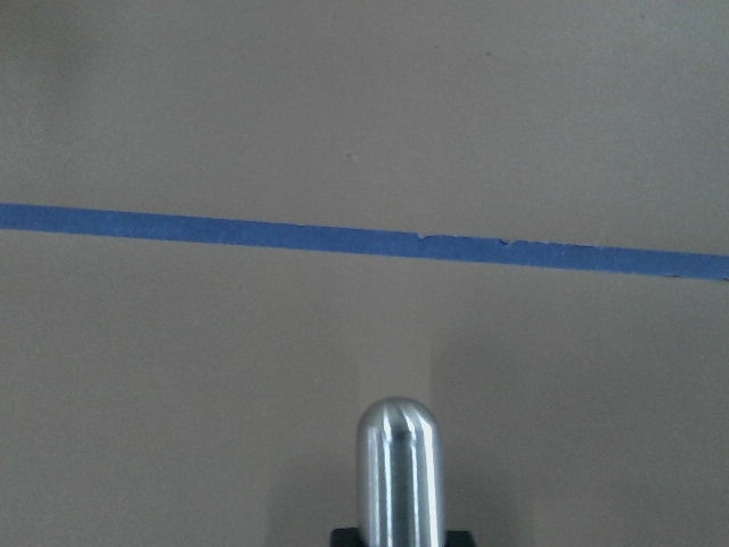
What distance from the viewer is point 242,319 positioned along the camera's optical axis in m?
0.194

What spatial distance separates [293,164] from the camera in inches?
8.04

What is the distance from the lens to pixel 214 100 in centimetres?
20.8

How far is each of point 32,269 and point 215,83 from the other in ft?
0.322

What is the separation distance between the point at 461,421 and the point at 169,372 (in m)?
0.106

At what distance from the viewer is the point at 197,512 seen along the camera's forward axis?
0.182 m

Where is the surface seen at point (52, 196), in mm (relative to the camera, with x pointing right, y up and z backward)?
(-118, 30, -199)

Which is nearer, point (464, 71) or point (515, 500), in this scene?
point (515, 500)

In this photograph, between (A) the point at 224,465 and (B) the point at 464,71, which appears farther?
(B) the point at 464,71

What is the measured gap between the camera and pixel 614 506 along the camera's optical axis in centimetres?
18.6

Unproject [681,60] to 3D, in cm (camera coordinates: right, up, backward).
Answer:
(13.0, 8.9, -21.7)

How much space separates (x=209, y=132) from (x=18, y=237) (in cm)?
8.0

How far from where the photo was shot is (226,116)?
0.207m

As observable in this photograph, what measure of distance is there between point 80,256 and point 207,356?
0.199ft

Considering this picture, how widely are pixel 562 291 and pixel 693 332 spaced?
0.168ft

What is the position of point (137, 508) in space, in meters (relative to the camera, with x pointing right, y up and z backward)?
(-0.078, -0.080, -0.182)

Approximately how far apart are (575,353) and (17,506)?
0.204 meters

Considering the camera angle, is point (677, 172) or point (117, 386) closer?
point (117, 386)

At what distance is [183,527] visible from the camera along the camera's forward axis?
18.1 centimetres

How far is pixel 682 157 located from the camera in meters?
0.210

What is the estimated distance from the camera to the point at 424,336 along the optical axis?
7.65 inches
